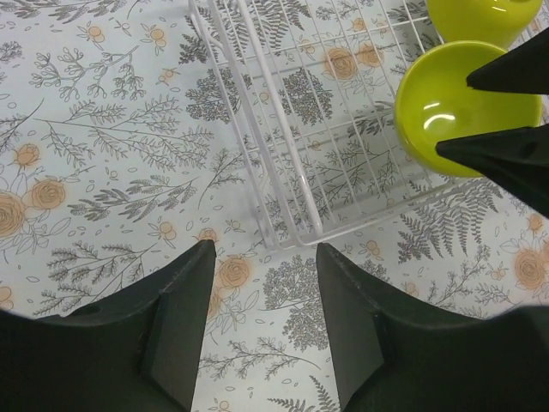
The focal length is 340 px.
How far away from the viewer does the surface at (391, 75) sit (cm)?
It's about 38.0 centimetres away.
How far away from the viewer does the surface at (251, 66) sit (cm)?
It's about 34.8 centimetres away.
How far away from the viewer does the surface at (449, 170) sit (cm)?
It's about 25.8 centimetres away.
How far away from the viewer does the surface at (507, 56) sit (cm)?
It's about 19.1 centimetres away.
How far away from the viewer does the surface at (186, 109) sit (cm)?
It's about 32.7 centimetres away.
